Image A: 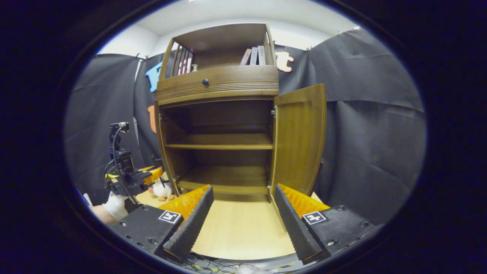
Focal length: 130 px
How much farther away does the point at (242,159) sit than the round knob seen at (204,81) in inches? 20.4in.
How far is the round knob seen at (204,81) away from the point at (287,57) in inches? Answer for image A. 39.2in.
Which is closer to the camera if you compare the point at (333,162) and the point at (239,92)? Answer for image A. The point at (239,92).
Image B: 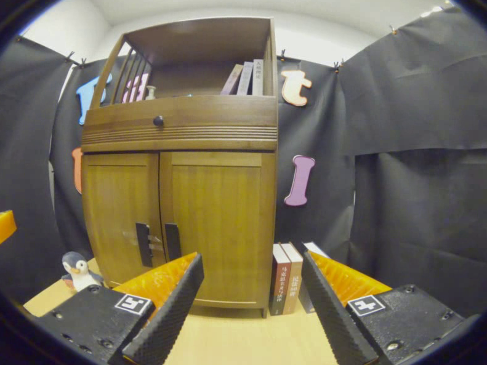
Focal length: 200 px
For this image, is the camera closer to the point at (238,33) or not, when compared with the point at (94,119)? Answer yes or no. No.
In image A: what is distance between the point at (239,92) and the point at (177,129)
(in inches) 18.4in.
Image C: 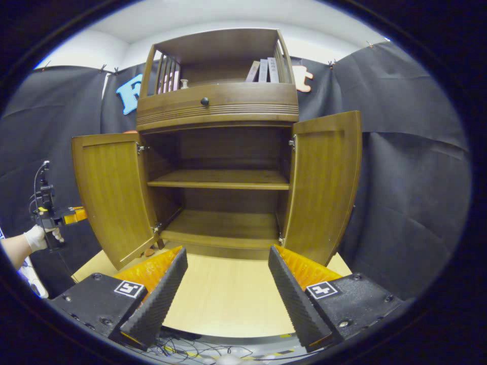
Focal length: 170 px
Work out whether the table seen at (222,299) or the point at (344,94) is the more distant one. The point at (344,94).
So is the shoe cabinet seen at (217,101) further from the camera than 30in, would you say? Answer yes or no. No.
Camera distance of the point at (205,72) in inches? 28.6in.
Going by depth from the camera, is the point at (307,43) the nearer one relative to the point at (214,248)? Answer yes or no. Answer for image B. No.
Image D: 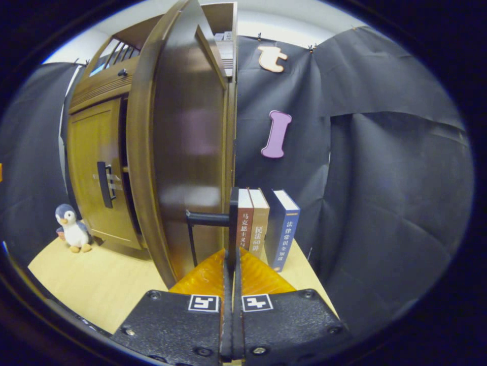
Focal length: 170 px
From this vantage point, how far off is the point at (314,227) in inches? 42.2in.
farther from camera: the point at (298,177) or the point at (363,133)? The point at (298,177).
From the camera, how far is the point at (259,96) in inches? 31.8in.
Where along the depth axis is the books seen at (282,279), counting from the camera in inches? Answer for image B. 20.0in.
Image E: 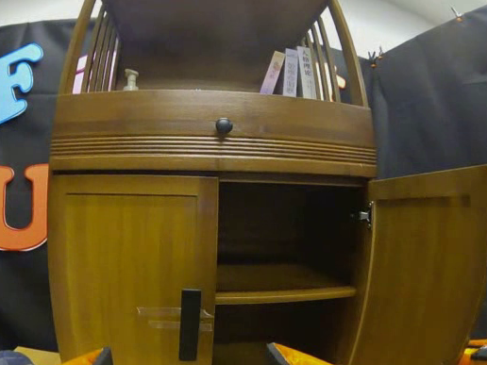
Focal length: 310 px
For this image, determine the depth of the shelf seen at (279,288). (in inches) 20.0in.
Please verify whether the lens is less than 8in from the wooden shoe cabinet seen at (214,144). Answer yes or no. No.
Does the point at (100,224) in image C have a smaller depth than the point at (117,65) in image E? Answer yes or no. Yes.
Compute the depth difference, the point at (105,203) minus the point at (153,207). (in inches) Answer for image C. -10.3in.
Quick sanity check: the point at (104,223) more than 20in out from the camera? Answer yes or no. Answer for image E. No.
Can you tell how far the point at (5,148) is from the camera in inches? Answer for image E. 29.1in.
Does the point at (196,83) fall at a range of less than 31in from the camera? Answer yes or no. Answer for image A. Yes.
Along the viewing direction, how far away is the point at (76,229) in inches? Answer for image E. 16.2in.
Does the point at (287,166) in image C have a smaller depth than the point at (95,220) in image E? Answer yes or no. No.
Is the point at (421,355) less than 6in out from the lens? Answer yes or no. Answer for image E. No.
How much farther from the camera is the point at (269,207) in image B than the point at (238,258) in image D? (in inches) 13.2in.
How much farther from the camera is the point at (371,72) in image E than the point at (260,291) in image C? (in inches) 32.2in.
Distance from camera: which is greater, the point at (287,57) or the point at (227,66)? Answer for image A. The point at (287,57).
